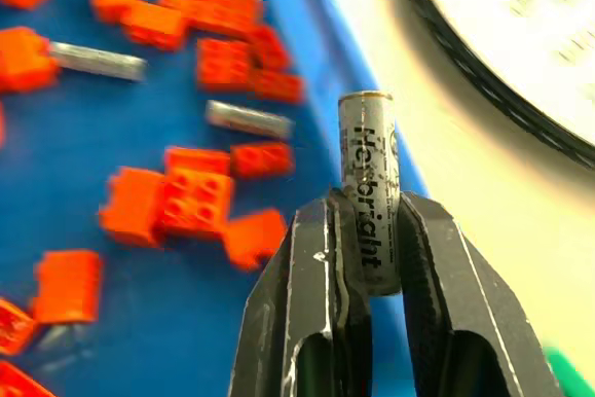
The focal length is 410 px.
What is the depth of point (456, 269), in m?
0.065
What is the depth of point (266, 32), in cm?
25.5
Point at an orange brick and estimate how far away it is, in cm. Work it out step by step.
Position in the image: (128, 217)
Edges: (128, 243), (133, 169)
Size in pixels = √((133 - 128)² + (243 - 169)²) = 74 px
Real size ≈ 3.5 cm
Depth = focal length × real size / size in pixels = 410 × 3.5 / 74 = 19.4 cm
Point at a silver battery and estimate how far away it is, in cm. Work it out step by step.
Position in the image: (222, 114)
Edges: (206, 111), (291, 130)
Size in pixels = √((291 - 206)² + (130 - 111)²) = 87 px
Real size ≈ 4.8 cm
Depth = focal length × real size / size in pixels = 410 × 4.8 / 87 = 22.6 cm
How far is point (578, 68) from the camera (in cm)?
30.0
